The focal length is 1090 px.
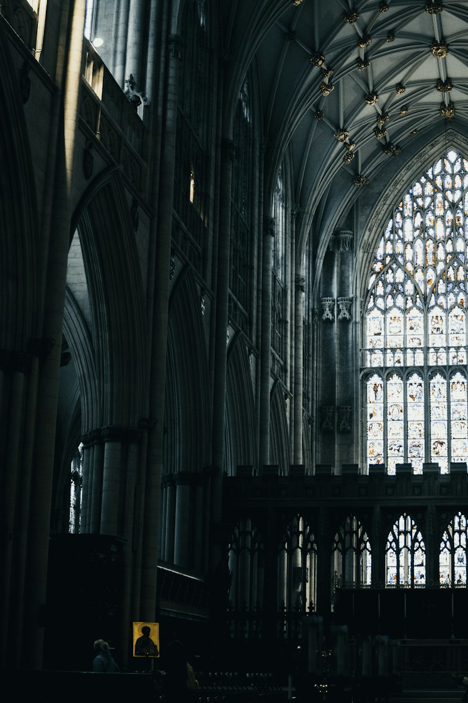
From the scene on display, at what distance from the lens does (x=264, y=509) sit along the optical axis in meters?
24.5

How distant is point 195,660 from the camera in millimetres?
22078

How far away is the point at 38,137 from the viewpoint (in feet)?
50.8

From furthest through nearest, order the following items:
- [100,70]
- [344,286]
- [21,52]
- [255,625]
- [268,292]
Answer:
[344,286], [268,292], [255,625], [100,70], [21,52]

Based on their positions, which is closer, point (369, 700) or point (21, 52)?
point (369, 700)

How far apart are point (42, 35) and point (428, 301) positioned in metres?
24.8

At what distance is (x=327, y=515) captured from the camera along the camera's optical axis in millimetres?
24189

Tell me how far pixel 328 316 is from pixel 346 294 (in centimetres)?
103

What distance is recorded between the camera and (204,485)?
2409 cm

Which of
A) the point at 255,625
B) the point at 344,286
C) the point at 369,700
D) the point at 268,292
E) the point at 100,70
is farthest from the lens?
the point at 344,286

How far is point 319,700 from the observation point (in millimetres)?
19053

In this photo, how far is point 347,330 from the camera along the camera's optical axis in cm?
3886

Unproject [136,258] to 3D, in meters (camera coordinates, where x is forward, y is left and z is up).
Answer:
(19.61, 1.74, 1.66)

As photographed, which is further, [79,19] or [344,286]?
[344,286]

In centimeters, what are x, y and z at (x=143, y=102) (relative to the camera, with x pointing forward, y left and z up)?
(2059, 171, 469)

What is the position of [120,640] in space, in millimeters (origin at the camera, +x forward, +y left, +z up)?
(18143, 1852, -4733)

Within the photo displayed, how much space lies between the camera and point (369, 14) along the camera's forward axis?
31.4 m

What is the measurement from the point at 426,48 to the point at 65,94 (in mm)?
20462

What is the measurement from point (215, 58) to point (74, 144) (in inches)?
417

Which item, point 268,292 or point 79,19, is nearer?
point 79,19

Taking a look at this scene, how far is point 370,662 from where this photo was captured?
34.7 ft

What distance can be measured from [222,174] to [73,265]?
7.08 metres

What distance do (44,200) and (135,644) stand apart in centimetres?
692
